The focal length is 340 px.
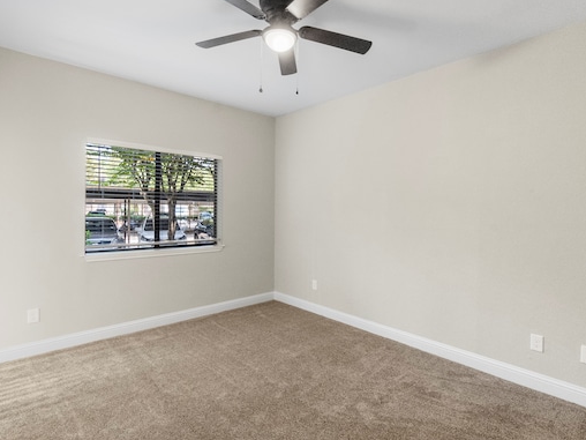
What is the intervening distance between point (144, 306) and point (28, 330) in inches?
37.4

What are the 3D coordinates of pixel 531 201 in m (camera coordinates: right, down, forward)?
(1.77, -0.14, 2.43)

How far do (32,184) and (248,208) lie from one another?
7.24 ft

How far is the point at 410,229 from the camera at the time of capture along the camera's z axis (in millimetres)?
3202

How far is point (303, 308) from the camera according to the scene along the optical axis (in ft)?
14.1

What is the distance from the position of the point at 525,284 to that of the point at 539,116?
48.9 inches

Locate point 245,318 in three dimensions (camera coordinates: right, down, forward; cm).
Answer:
(-55, 114, 397)

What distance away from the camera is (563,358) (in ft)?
7.51

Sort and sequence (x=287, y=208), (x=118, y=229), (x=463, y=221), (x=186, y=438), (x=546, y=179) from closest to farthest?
(x=186, y=438)
(x=546, y=179)
(x=463, y=221)
(x=118, y=229)
(x=287, y=208)

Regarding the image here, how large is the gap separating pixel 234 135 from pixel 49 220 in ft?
7.02

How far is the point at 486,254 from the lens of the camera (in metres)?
2.68

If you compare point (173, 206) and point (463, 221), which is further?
point (173, 206)

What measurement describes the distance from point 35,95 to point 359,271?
3417 mm

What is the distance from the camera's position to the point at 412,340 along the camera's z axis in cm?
316

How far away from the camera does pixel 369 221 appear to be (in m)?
3.56

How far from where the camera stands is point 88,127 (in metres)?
3.26

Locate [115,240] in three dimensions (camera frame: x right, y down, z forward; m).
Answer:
(-1.78, 0.21, 3.52)

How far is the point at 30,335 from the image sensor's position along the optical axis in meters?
3.03

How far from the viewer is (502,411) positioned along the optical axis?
2.15 metres

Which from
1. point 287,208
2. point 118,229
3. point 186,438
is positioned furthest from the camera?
point 287,208

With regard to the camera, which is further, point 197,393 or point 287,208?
point 287,208

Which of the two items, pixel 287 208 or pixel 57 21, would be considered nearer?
pixel 57 21

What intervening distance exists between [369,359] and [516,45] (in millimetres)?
2755
